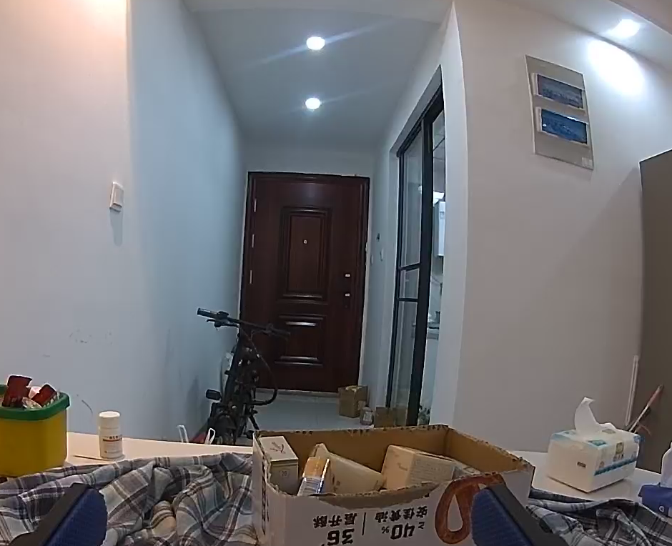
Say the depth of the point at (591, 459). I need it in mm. Roughly 474 mm.
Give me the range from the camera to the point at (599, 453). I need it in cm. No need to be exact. Roughly 47 cm.
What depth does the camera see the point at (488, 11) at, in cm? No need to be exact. Roughly 175 cm.
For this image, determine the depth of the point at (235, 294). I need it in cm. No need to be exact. Roughly 398 cm.
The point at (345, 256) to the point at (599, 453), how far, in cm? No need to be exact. Roughly 395 cm.
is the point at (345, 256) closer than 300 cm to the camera No.
